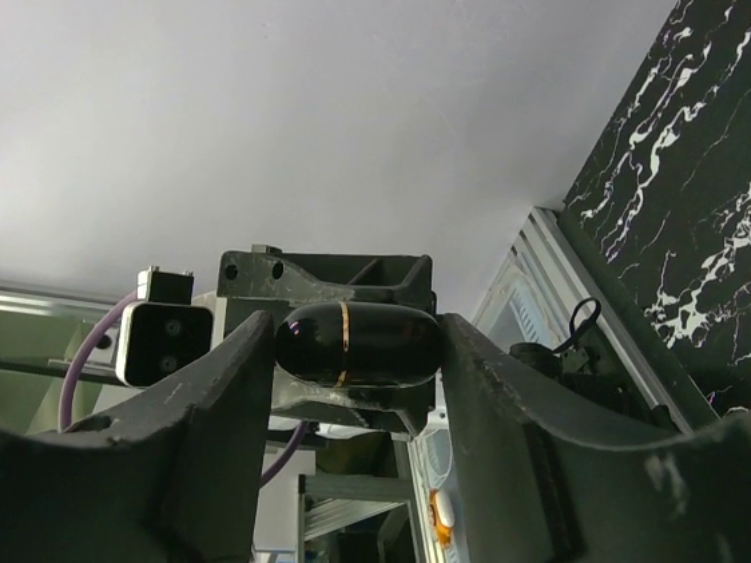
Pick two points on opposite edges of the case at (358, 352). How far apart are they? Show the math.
Physical span ≈ 2.1 cm
Opposite edges: (358, 302), (358, 387)
Span in pixels = 387 − 302 = 85 px
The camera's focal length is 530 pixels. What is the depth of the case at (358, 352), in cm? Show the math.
Distance = focal length × physical span / span in pixels = 530 × 2.1 / 85 = 13.1 cm
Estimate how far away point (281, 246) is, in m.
0.76
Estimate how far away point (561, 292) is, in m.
0.65
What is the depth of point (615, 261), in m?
0.57
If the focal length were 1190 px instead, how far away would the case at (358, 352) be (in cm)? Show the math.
Distance = focal length × physical span / span in pixels = 1190 × 2.1 / 85 = 29.4 cm
